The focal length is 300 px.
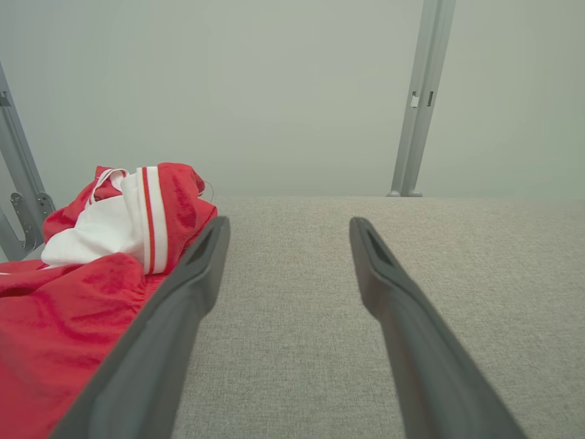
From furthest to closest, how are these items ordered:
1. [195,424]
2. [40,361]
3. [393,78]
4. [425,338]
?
[393,78], [195,424], [40,361], [425,338]

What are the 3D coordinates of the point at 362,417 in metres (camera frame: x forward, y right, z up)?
(0.198, 0.046, -0.129)

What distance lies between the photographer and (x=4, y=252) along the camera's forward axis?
0.662m

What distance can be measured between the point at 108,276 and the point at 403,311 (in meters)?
0.203

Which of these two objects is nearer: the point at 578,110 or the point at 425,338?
the point at 425,338

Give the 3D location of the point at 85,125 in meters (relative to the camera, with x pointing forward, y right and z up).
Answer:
(0.696, -0.508, 0.230)

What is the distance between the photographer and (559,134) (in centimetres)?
78.0

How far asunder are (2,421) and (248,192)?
67.7 centimetres

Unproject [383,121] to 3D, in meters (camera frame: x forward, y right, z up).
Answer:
(0.738, 0.223, 0.243)

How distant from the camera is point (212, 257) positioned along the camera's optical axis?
0.083m

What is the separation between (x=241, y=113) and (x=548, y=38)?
0.733 metres

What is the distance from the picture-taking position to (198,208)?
0.270 m

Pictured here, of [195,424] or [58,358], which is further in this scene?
[195,424]

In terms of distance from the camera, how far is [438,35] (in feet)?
2.154

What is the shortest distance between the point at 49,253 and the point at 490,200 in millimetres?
602

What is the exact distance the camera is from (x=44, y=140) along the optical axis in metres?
0.706

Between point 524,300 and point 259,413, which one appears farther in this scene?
point 524,300

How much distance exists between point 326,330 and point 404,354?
19.5cm

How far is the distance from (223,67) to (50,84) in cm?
40.9

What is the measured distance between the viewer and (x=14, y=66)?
62.0 cm

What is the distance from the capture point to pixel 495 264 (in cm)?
32.8

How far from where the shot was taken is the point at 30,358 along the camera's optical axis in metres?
0.162

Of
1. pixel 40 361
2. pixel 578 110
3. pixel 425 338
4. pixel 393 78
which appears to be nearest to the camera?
pixel 425 338
